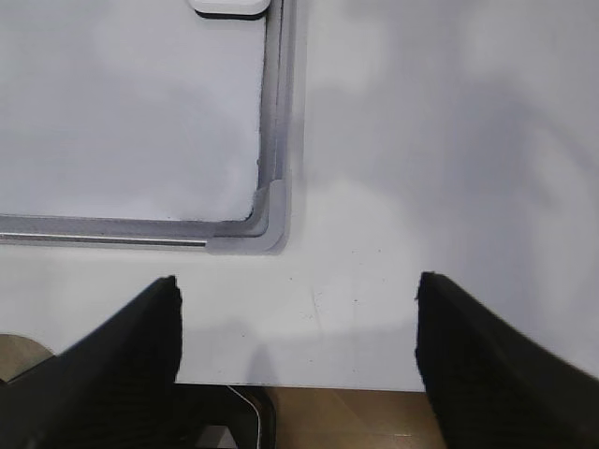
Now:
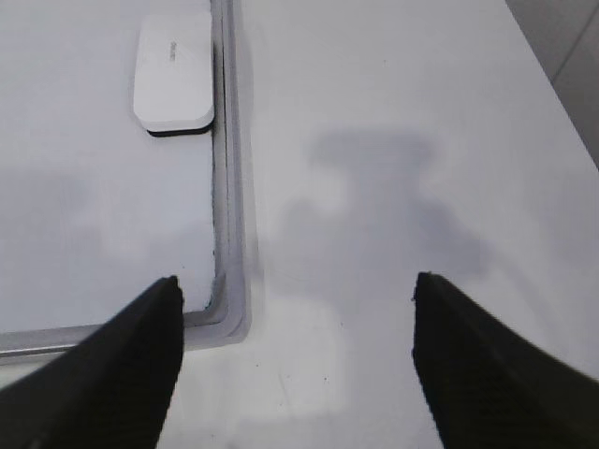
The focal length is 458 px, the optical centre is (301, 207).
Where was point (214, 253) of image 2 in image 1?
[258, 162]
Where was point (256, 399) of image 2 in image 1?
[288, 310]
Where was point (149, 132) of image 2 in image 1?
[197, 12]
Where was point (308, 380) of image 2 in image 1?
[338, 299]
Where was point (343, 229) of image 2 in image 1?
[394, 152]
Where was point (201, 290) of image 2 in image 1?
[242, 200]
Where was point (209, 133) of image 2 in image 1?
[262, 20]
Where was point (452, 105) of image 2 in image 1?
[545, 16]
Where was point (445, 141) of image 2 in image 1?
[527, 62]
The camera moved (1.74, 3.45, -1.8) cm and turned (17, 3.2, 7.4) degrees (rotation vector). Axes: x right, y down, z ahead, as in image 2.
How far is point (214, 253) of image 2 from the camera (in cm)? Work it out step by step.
In image 1: (258, 162)
Lens distortion: small
With the camera's turn undone = (258, 162) rotated by (-17, -3.2, -7.4) degrees = (234, 307)
Disparity in y = 307 - 253 = 54 px
Pixels from centre = 307 - 207 = 100 px
Depth = (focal length · move down - pixels from centre · move ahead) / disparity = (458 · 3.45 - 100 · (-1.8)) / 54 = (1580.1 - (-180)) / 54 = 1760.1 / 54 = 32.6 cm
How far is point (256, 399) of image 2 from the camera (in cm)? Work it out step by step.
In image 1: (288, 310)
Lens distortion: small
With the camera's turn undone = (288, 310) rotated by (-17, -3.2, -7.4) degrees = (284, 471)
Disparity in y = 471 - 399 = 72 px
Pixels from centre = 471 - 207 = 264 px
Depth = (focal length · move down - pixels from centre · move ahead) / disparity = (458 · 3.45 - 264 · (-1.8)) / 72 = (1580.1 - (-475.2)) / 72 = 2055.3 / 72 = 28.5 cm
